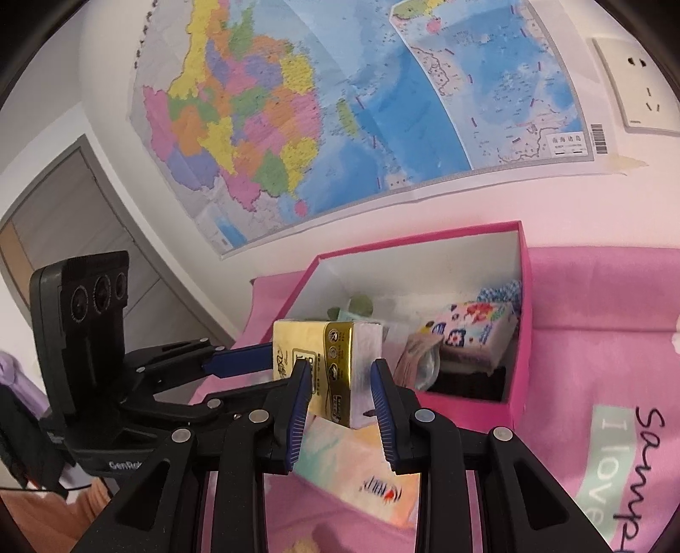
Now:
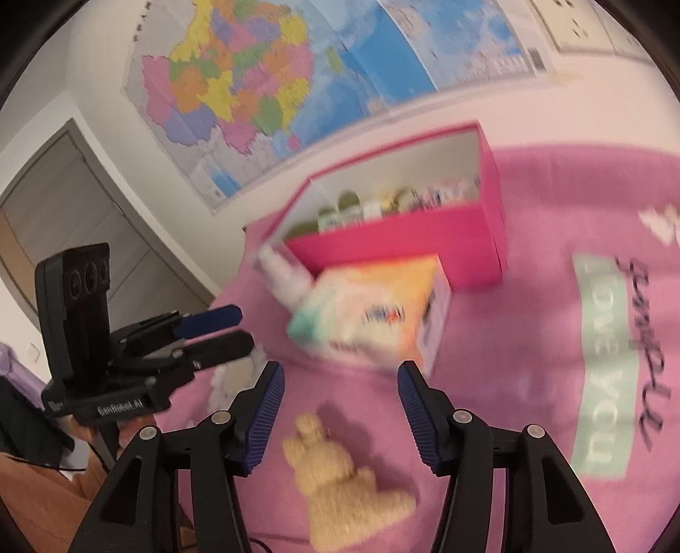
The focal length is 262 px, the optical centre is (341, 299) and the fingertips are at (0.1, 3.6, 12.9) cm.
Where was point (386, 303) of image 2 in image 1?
[387, 479]
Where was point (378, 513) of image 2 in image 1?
out of view
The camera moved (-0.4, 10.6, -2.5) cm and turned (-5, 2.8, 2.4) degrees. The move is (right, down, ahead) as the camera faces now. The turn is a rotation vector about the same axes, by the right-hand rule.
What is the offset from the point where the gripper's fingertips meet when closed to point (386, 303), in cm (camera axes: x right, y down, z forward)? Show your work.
Same point in image 1: (387, 479)
Lens distortion: too large to triangulate
Estimated depth ≈ 18.8 cm
Right of the camera = (x - centre x) × depth / focal length = (386 - 341) × 18.8 / 262 = 3.2 cm
Down from the camera = (y - centre y) × depth / focal length = (303 - 299) × 18.8 / 262 = 0.3 cm
From the fingertips = (right, down, depth) - fingertips = (3.2, 0.3, 18.8) - (0.1, 3.6, 12.9) = (3.1, -3.3, 5.9) cm
Between the fingers? no
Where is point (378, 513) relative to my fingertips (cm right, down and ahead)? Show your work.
Same point in image 1: out of view, so can't triangulate
Estimated depth ≈ 11.3 cm
Right of the camera ≈ 2.1 cm
Down from the camera ≈ 12.4 cm
From the fingertips = (right, down, depth) - fingertips = (2.1, 12.4, 11.3) - (0.1, 3.6, 12.9) = (2.0, 8.8, -1.6) cm
Between the fingers? no
